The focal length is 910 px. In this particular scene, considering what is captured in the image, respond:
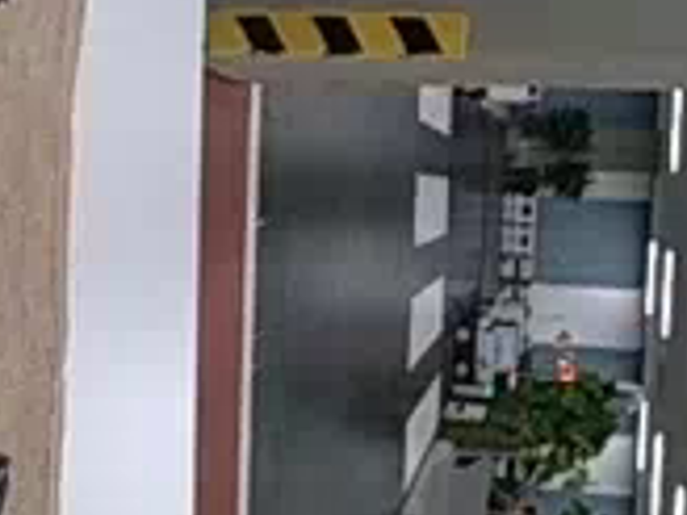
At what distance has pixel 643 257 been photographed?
11218 millimetres

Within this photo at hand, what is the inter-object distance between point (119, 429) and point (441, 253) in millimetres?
7476

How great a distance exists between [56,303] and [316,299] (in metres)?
3.65

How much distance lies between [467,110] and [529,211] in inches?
106.09

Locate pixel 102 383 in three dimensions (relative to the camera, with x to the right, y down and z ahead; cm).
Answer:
(-12.0, 6.3, 46.0)

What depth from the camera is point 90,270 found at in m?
0.44

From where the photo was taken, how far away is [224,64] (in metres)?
2.46

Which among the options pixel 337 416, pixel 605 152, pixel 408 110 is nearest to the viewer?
pixel 337 416

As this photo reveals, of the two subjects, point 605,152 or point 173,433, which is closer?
point 173,433

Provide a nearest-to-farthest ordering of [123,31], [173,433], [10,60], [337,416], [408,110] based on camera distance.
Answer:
1. [10,60]
2. [123,31]
3. [173,433]
4. [337,416]
5. [408,110]

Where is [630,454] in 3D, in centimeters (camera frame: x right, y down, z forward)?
(351.8, 241.1, 1108.6)

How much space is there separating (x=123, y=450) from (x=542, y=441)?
8.49 metres

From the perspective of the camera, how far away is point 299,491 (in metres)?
3.94

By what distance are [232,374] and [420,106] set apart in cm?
398.2

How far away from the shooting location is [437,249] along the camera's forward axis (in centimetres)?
768.8

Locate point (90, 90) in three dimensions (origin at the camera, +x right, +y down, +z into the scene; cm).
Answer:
(-11.9, -7.9, 42.9)

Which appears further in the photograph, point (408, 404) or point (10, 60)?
point (408, 404)

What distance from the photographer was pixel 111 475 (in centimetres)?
47.5

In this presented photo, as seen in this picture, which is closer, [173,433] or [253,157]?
[173,433]

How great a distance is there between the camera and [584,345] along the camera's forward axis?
37.479ft

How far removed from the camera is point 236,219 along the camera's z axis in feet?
9.74

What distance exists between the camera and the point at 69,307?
16.78 inches

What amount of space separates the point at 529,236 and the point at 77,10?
1138.3 cm
